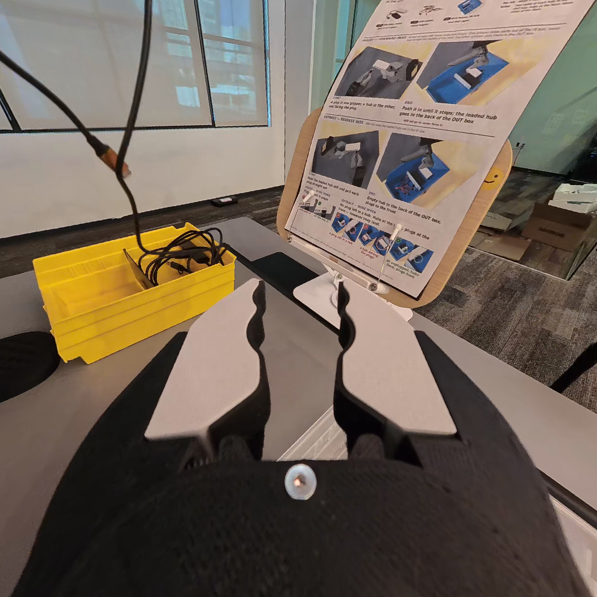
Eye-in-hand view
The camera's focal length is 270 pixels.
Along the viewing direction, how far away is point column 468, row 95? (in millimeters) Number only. 309
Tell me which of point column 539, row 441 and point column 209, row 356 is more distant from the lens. point column 539, row 441
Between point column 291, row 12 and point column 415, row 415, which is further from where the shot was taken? point column 291, row 12
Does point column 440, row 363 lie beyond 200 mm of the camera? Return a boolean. False
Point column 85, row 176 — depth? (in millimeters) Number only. 2280
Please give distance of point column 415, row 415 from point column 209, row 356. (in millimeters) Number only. 61
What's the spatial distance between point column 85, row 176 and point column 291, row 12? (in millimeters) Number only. 2535
